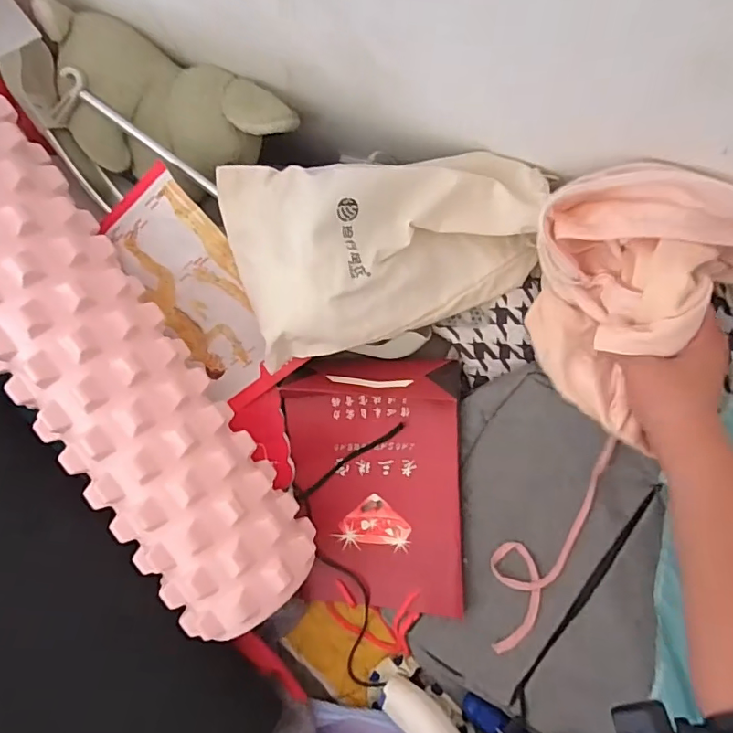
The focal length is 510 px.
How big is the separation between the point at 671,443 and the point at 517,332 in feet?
0.51

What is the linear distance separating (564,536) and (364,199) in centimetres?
31.8

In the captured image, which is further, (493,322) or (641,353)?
(493,322)

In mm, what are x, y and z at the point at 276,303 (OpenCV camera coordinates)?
(-69, -48, 395)

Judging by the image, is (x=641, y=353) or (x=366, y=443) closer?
(x=641, y=353)

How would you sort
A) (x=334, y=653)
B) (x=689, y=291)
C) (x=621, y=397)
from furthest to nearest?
(x=334, y=653), (x=621, y=397), (x=689, y=291)

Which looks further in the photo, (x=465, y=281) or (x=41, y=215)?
(x=465, y=281)

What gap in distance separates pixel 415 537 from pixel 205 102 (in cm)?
41.7

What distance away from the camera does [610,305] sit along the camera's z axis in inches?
15.17

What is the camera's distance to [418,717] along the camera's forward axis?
17.41 inches

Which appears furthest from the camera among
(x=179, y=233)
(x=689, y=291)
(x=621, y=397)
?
(x=179, y=233)

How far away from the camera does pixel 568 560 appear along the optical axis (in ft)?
1.37

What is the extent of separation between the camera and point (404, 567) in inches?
17.65

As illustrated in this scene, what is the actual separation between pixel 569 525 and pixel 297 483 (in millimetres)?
238

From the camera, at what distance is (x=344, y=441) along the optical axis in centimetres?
46.9

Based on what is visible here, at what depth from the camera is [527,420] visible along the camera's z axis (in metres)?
0.43

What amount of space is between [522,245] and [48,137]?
1.344ft

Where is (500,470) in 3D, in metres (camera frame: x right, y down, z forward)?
(0.116, 0.090, 0.442)

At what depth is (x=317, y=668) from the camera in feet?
1.60

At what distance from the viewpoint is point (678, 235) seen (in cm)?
36.1

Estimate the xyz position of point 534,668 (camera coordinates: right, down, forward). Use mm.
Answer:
(136, 245, 416)

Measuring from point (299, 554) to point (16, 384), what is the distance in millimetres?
243

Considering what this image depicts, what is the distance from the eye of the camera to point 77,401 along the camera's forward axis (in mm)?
354
